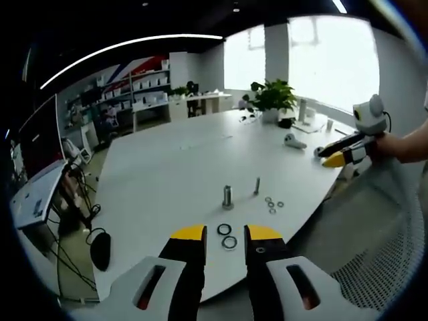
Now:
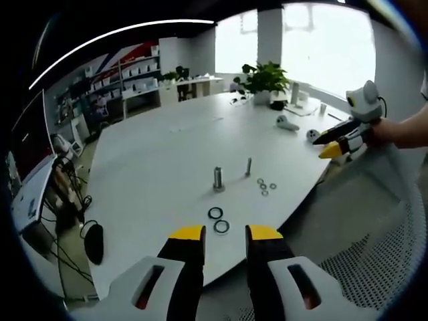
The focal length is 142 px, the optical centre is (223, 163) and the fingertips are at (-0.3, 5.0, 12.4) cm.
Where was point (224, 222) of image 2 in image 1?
[232, 238]
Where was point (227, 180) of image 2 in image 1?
[236, 198]
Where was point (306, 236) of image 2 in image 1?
[311, 253]
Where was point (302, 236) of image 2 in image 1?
[307, 252]
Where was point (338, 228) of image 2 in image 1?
[342, 243]
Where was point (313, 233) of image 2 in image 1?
[318, 249]
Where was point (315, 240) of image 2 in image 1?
[320, 255]
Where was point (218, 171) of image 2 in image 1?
[228, 189]
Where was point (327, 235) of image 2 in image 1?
[331, 250]
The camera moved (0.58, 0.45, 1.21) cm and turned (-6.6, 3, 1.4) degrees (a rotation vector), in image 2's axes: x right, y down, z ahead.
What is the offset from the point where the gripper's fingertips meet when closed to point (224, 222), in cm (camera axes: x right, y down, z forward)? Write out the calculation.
Match in image 1: (232, 238)
Lens distortion: small
Without the rotation = (232, 238) rotated by (6.6, -3, -1.4) degrees = (226, 218)
Disparity in y = 218 - 222 = -4 px, too small to triangulate
Estimated depth ≈ 29.3 cm
Right of the camera ≈ 0.1 cm
Down from the camera ≈ 13.1 cm
From the fingertips = (right, down, depth) - fingertips = (0.1, 13.1, 29.3) - (-0.3, 5.0, 12.4) = (0.4, 8.1, 16.9) cm
Would closing now pinch that exact spot? no
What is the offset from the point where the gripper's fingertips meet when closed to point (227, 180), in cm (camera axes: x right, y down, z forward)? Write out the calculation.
Match in image 1: (236, 198)
Lens distortion: small
Without the rotation = (236, 198) rotated by (6.6, -3, -1.4) degrees = (229, 181)
Disparity in x = 229 - 227 = 2 px, too small to triangulate
Estimated depth ≈ 39.3 cm
Right of the camera ≈ 0.9 cm
Down from the camera ≈ 4.9 cm
From the fingertips = (right, down, depth) - fingertips = (0.9, 4.9, 39.3) - (-0.3, 5.0, 12.4) = (1.2, -0.1, 26.9) cm
Would closing now pinch that exact spot? no
